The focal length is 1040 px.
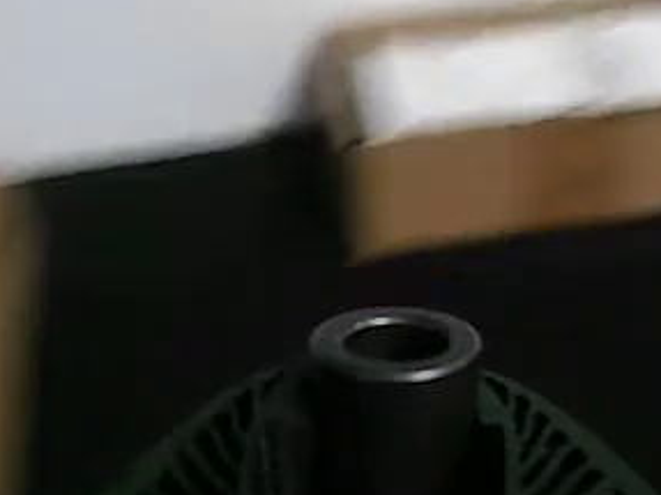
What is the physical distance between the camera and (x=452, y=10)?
0.457 metres

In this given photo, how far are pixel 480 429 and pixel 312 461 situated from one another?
2.0cm

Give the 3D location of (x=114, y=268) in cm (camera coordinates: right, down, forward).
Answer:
(-8.2, 0.8, 40.8)

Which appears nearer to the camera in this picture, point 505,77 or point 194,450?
point 194,450

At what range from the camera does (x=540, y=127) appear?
14.75 inches

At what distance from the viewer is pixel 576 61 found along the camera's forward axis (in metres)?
0.419

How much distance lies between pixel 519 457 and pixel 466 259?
0.928ft

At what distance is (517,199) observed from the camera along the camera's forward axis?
392 mm

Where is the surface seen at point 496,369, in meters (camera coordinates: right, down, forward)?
(0.054, 0.040, 0.341)

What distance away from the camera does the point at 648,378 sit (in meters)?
0.332

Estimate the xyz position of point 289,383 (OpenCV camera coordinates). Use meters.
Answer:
(-0.005, 0.016, 0.126)

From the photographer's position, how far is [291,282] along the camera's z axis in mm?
390

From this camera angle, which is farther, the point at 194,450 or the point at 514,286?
the point at 514,286

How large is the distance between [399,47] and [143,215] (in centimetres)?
12.7

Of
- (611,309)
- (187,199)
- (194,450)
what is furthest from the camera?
(187,199)

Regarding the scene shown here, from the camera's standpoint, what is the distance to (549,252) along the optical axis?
1.281 feet

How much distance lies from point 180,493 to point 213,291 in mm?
286

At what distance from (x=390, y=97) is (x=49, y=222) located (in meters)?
0.149

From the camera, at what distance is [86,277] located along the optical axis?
1.329ft

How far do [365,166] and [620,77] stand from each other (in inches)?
4.47

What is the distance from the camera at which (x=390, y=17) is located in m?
0.452

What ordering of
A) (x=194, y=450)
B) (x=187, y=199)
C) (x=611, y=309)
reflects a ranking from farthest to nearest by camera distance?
(x=187, y=199) > (x=611, y=309) > (x=194, y=450)

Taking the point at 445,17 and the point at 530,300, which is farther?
the point at 445,17
